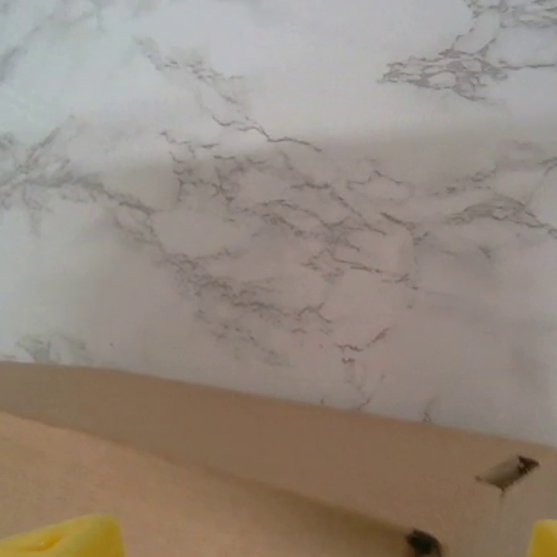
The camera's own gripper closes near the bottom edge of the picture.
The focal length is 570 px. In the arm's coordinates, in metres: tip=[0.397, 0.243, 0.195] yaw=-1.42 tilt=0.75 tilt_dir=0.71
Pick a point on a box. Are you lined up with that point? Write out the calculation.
Box: at (300, 535)
Spot straight below the gripper: (367, 531)
Offset right in the picture: about -0.014 m
Offset up in the picture: about -0.002 m
Picture right, in the arm's axes = (cos(yaw), sin(yaw)) = (cos(-1.42), sin(-1.42)) = (0.150, -0.989)
Picture up, in the arm's axes = (-sin(yaw), cos(yaw)) = (0.989, 0.150)
Move = offset right * picture right + offset up * picture up = -0.014 * (0.150, -0.989) + (-0.002) * (0.989, 0.150) = (-0.004, 0.014) m
Goal = tip + move = (0.397, 0.243) + (-0.004, 0.014) = (0.393, 0.257) m
Length of the move = sqrt((-0.004)^2 + 0.014^2) = 0.015 m
Lined up (within 0.02 m)? 0.015 < 0.02, so yes
